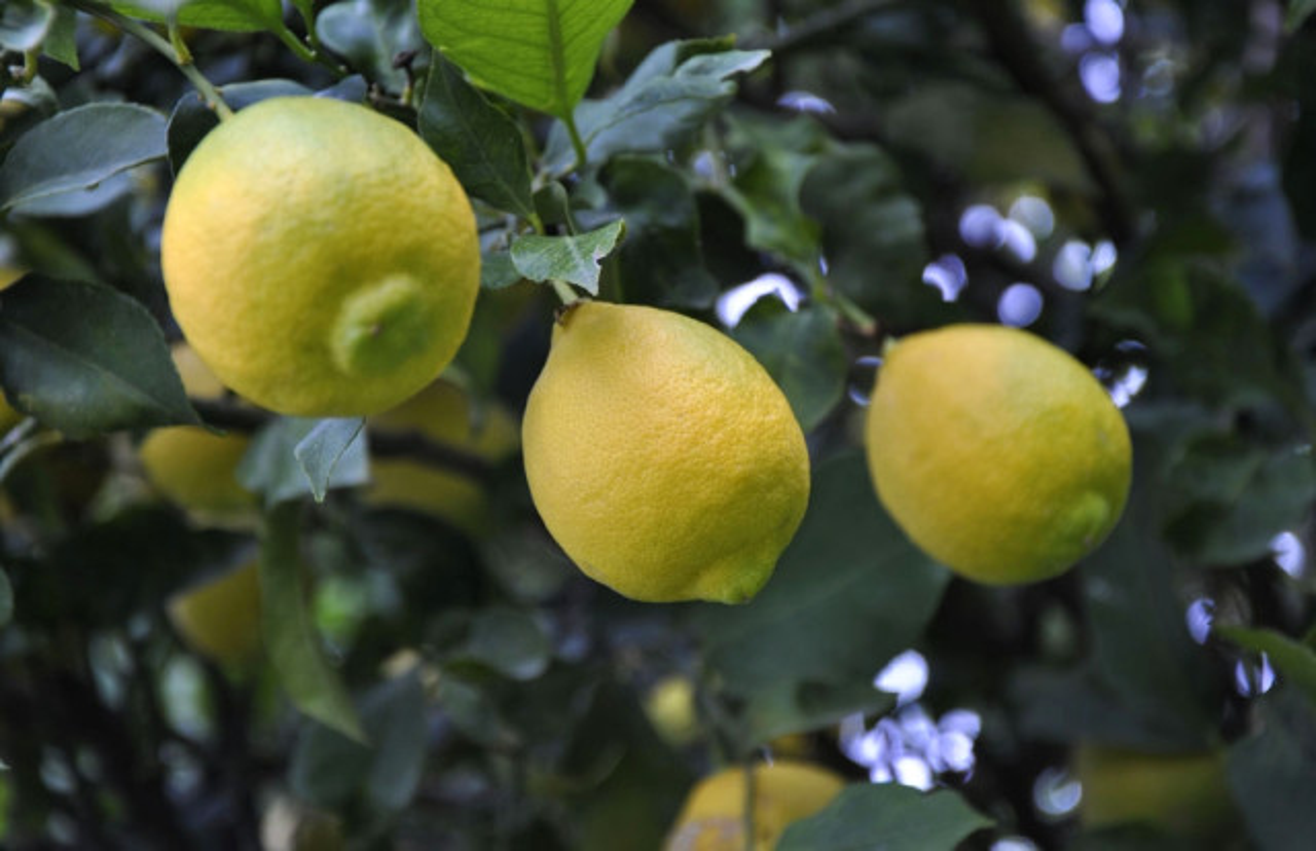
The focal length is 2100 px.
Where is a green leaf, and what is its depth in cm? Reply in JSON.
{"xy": [823, 611], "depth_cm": 62.3}
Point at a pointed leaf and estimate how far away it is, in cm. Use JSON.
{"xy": [299, 630], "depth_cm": 60.3}
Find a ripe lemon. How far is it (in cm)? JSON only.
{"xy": [321, 257], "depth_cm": 42.6}
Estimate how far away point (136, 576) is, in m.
0.680
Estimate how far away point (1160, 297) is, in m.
0.680
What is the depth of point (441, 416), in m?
0.743
